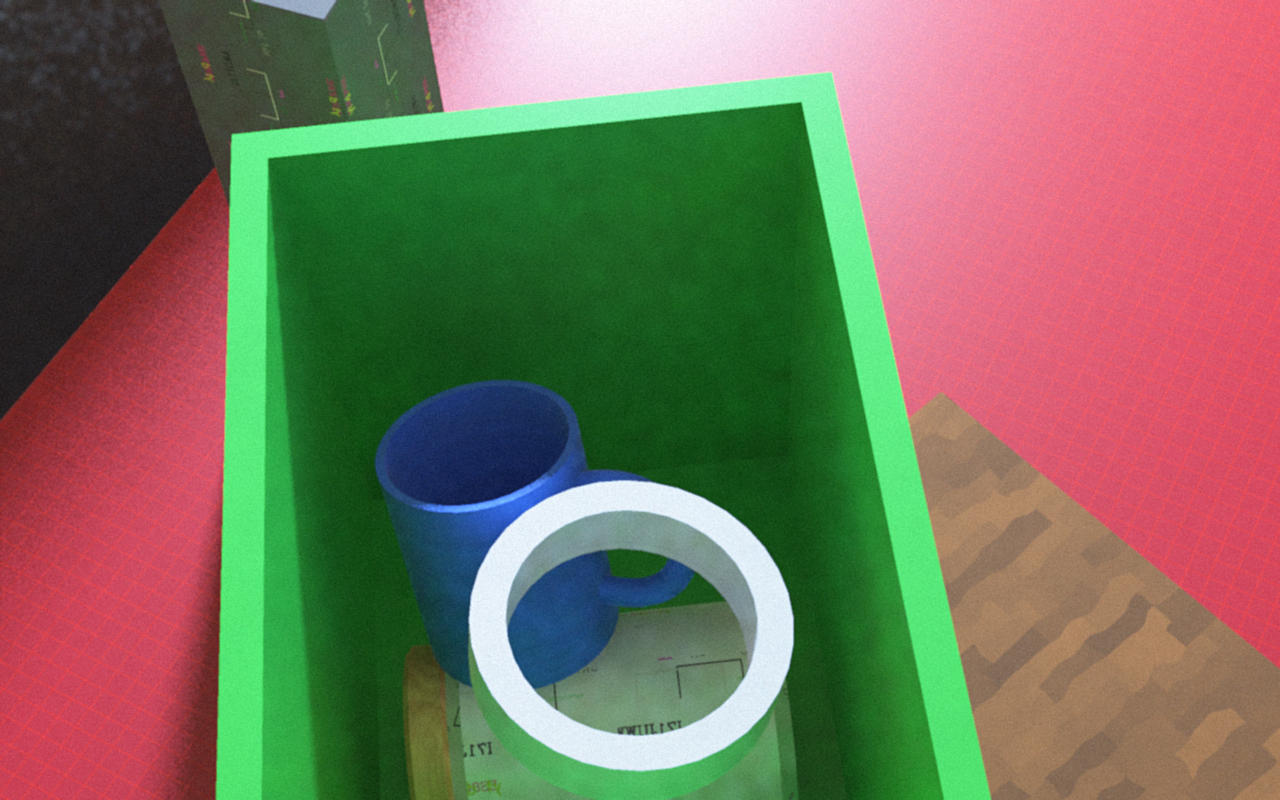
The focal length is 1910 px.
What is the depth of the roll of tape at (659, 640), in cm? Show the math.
Real span: about 9.6 cm
Edges: (469, 640), (792, 640)
Span in pixels = 792 - 469 = 323 px
Depth = focal length * real span / span in pixels = 1910 * 9.6 / 323 = 56.8 cm
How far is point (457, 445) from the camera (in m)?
0.66
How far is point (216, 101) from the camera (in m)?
0.76
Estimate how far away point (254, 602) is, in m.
0.53
